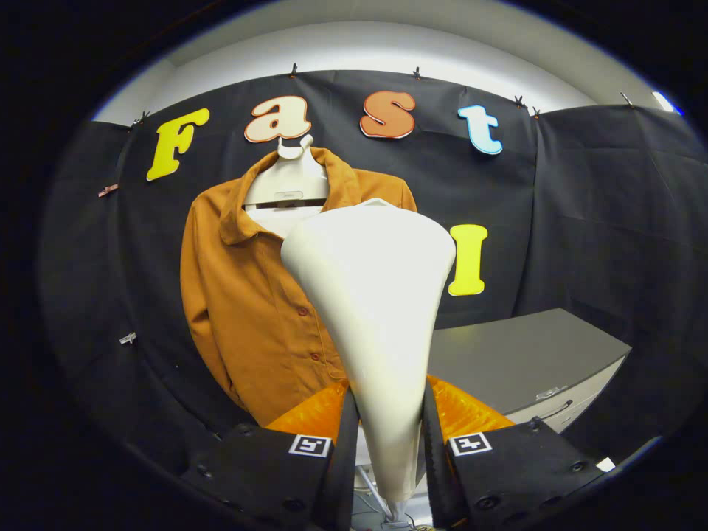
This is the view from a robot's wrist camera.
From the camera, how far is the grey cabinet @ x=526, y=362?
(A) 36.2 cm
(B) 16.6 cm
A
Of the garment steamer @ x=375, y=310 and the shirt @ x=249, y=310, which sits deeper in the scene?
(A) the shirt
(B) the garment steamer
A
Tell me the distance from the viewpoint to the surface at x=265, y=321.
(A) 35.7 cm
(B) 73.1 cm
A
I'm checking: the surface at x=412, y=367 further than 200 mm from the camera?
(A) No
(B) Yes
A
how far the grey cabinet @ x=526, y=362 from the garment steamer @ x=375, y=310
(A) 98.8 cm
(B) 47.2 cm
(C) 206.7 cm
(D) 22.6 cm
B
